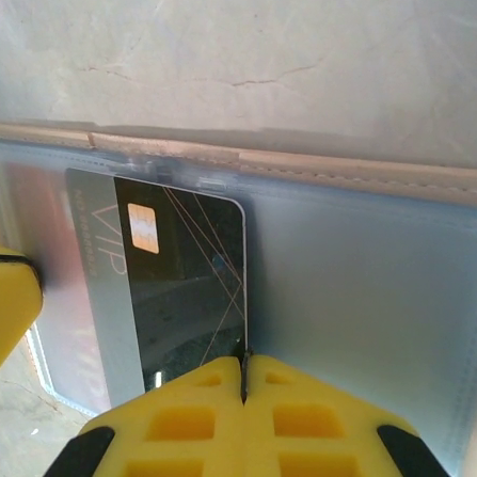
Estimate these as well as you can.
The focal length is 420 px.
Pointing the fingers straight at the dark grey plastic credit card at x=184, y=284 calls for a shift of 0.015 meters left and 0.013 meters up.
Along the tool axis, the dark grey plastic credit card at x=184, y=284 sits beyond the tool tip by 0.019 meters.
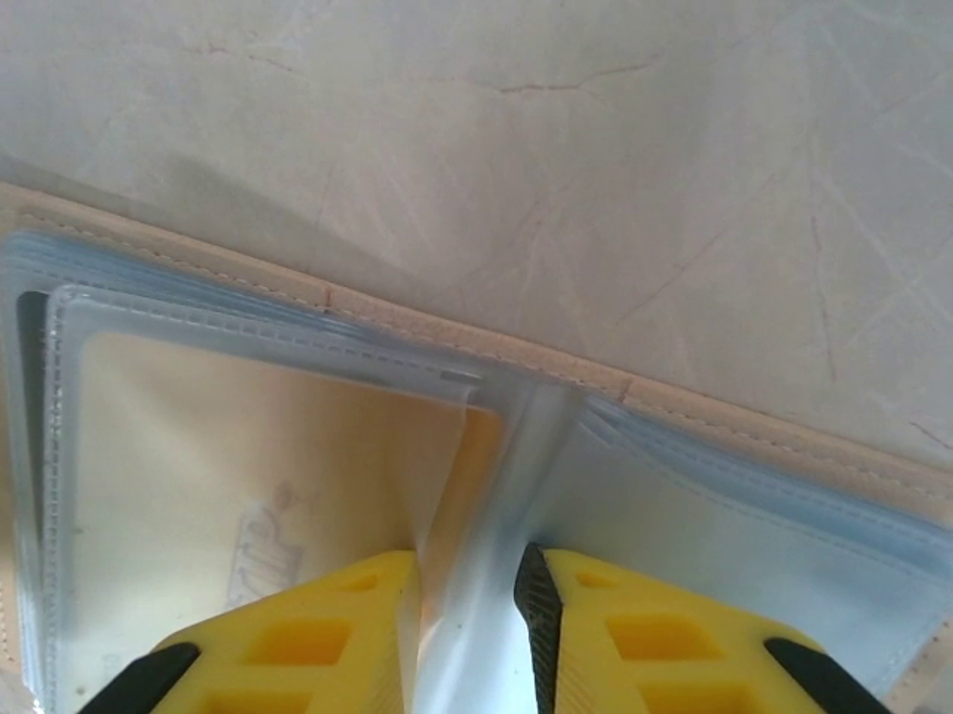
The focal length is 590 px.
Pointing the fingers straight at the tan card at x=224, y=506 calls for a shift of 0.040 meters left and 0.012 meters up.
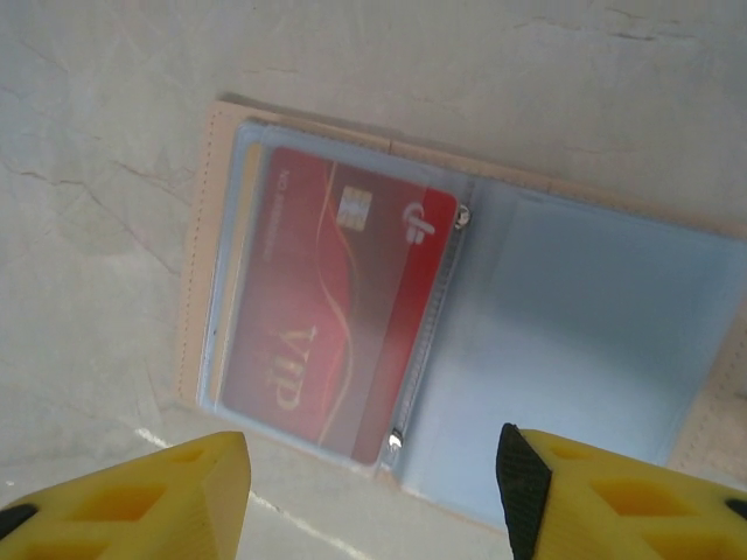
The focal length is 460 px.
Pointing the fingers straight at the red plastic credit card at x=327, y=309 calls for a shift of 0.014 meters left and 0.005 meters up.
